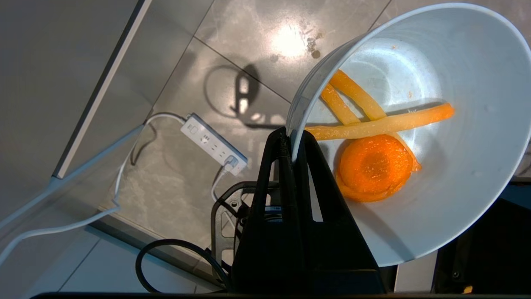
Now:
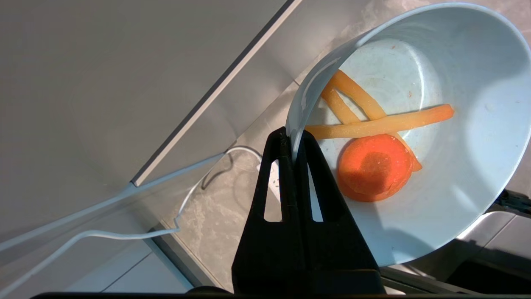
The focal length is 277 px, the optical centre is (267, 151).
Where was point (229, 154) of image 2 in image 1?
[149, 124]
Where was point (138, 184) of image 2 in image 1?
[61, 176]
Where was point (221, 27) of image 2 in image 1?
[96, 7]
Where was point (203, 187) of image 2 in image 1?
[133, 163]
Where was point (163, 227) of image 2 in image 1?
[102, 211]
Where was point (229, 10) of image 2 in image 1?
out of view
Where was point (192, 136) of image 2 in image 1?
[103, 116]
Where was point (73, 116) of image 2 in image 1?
out of view
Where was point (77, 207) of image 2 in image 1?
[3, 213]
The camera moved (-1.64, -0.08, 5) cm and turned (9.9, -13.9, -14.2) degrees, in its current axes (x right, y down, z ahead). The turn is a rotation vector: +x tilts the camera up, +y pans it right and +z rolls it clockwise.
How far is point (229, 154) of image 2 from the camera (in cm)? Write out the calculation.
In image 1: (149, 124)
Lens distortion: small
Corrected for the turn = (149, 124) rotated by (-9.9, 13.9, 14.2) degrees = (226, 154)
Shift in x = 226 - 229 = -3 px, too small to triangulate
Depth: about 80.9 cm
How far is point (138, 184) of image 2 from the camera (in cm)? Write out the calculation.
In image 1: (61, 176)
Lens distortion: small
Corrected for the turn = (61, 176) rotated by (-9.9, 13.9, 14.2) degrees = (143, 180)
Shift in x = 143 - 138 = 5 px, too small to triangulate
Depth: about 38.9 cm
